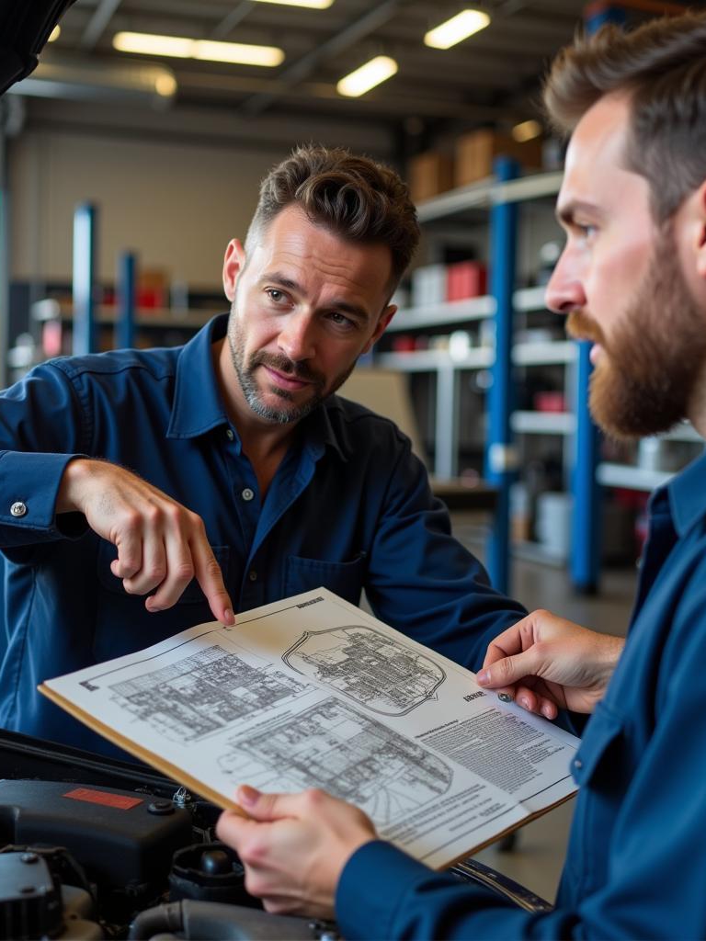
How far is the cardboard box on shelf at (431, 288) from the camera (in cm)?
845.3
